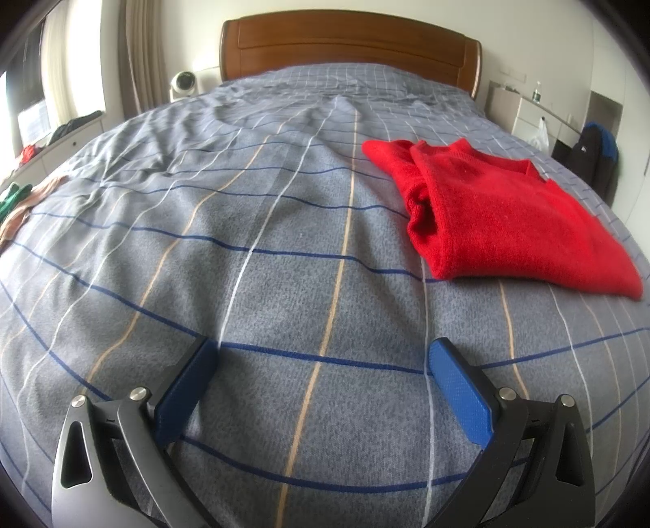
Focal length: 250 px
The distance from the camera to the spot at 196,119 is 383 millimetres.
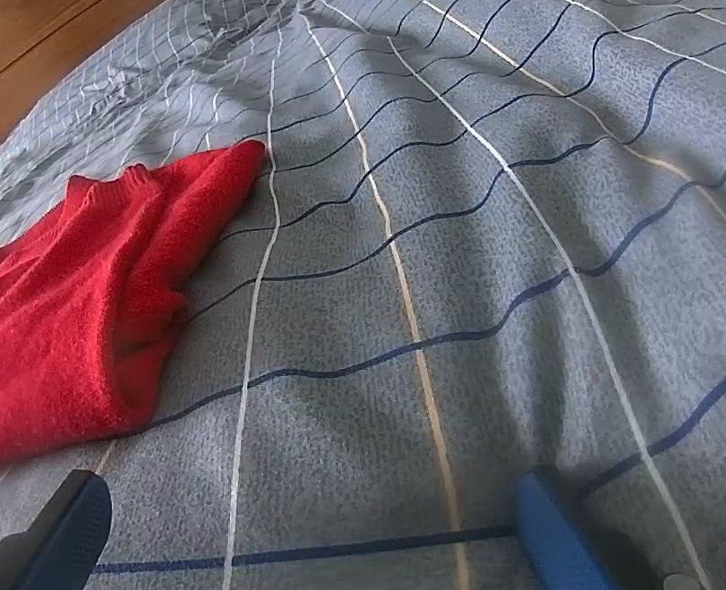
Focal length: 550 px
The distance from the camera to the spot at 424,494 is 98 millimetres.
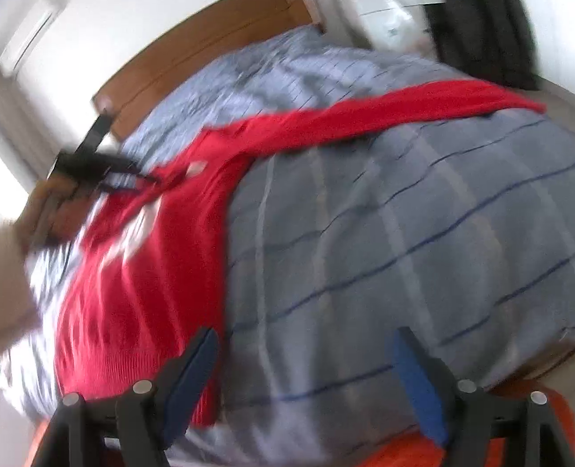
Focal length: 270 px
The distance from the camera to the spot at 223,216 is 239 millimetres.
